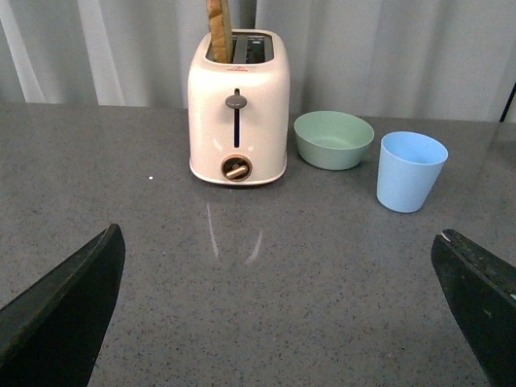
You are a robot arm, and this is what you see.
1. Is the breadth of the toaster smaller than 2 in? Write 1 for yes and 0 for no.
0
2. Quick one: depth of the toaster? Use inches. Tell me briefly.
Approximately 17.3 in.
